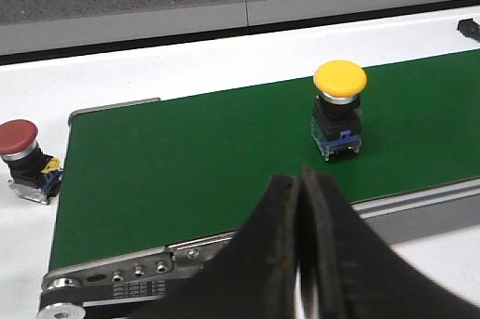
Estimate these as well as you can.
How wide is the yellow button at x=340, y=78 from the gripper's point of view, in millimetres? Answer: 36
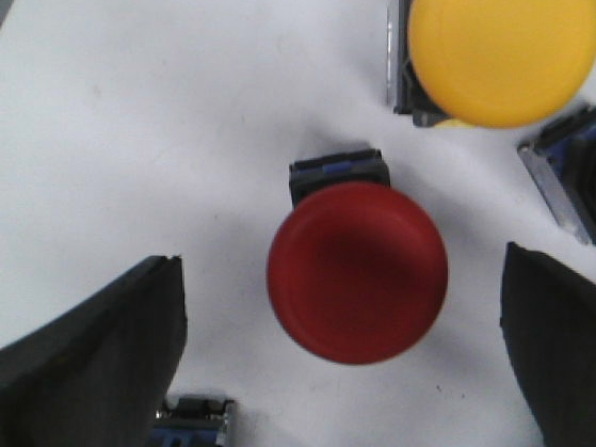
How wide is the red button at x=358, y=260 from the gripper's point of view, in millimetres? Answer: 38
